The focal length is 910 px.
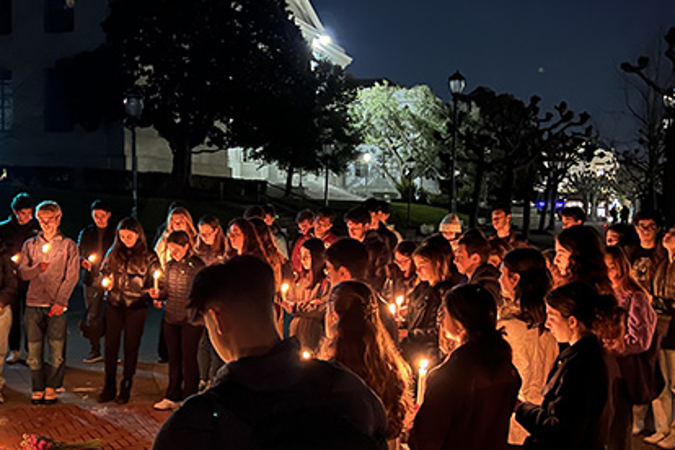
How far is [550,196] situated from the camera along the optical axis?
5806 centimetres

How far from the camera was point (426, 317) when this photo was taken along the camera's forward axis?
286 inches

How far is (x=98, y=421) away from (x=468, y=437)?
574cm

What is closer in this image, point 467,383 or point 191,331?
point 467,383

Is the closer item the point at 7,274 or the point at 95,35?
the point at 7,274

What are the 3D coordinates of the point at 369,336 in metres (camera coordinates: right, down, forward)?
(0.16, 0.56, 4.58)

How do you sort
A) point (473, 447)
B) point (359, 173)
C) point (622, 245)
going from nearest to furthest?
1. point (473, 447)
2. point (622, 245)
3. point (359, 173)

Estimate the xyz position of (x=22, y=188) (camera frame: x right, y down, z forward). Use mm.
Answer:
(-12844, -1497, 36756)

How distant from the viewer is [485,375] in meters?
4.27

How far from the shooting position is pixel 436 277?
7.27 metres

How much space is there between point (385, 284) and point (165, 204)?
26136mm

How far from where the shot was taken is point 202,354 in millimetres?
10061

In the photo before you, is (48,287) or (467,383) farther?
(48,287)

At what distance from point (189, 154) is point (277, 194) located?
12.9 metres

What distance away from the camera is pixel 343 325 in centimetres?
464

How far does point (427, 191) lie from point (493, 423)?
6234 cm

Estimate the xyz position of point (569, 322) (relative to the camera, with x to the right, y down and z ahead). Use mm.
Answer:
(1062, 446, 4217)

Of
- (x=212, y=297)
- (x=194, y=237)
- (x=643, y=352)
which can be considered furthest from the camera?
(x=194, y=237)

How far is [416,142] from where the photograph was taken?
51872 mm

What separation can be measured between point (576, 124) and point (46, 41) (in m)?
26.8

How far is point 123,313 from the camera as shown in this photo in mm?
9620

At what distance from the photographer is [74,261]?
9.77 m

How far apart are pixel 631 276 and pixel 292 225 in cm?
2844
